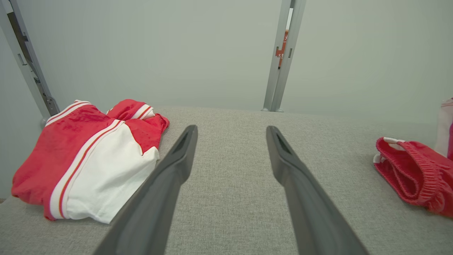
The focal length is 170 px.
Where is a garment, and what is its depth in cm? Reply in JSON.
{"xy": [89, 165], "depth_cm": 20.9}
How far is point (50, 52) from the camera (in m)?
0.663
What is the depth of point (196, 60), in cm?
68.3
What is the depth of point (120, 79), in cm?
72.2
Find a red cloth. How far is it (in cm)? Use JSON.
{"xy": [416, 169], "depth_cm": 21.8}
